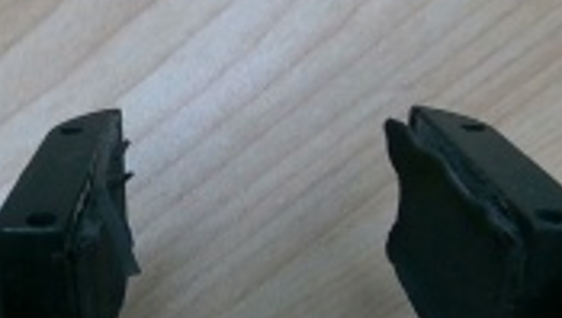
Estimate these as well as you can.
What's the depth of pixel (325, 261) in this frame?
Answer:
4.6 inches.
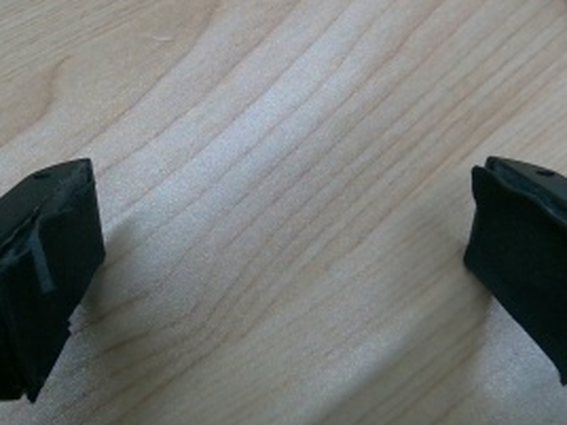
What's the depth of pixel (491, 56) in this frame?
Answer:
4.9 inches.
